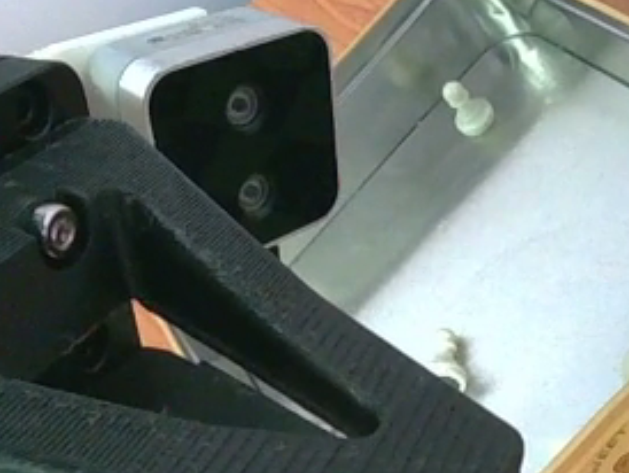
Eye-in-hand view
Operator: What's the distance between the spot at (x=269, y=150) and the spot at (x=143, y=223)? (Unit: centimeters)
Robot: 6.0 centimeters
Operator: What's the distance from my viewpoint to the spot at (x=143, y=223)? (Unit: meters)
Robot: 0.119 meters
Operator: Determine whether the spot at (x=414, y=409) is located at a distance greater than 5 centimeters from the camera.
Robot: yes
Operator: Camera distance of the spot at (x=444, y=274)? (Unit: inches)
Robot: 13.3 inches
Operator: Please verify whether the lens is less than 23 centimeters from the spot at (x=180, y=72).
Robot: yes
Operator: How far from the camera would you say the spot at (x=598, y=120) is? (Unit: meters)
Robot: 0.328 meters
